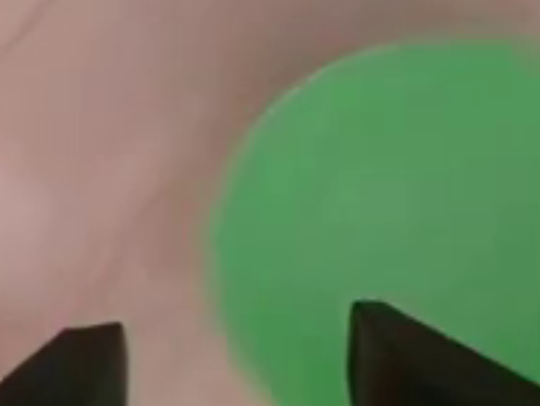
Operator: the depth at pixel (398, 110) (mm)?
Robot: 285 mm.
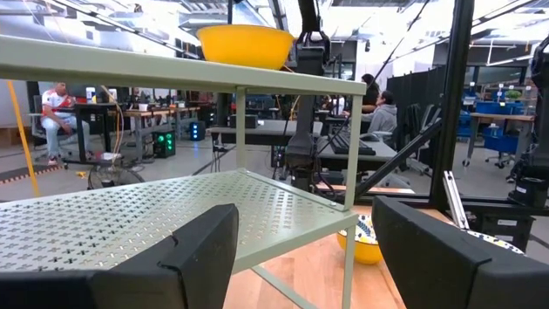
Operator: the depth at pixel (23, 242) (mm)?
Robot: 215 mm.
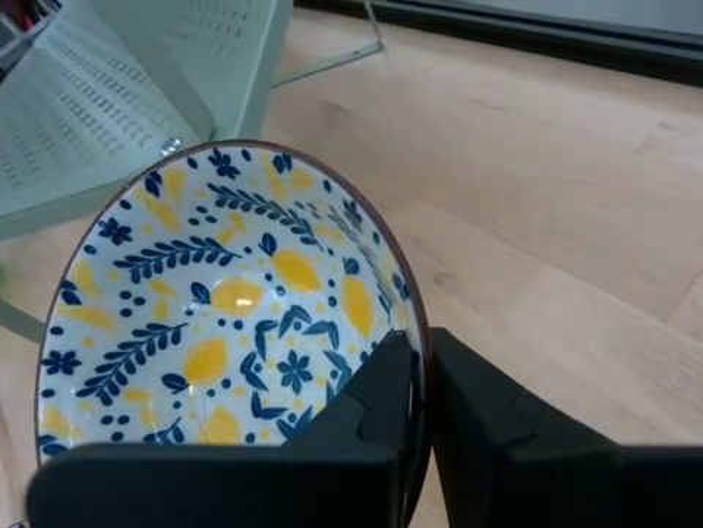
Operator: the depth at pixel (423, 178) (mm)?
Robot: 353 mm.
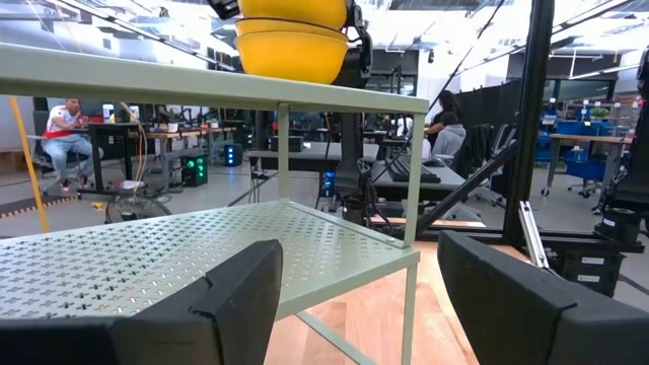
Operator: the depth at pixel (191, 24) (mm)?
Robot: 4188 mm.
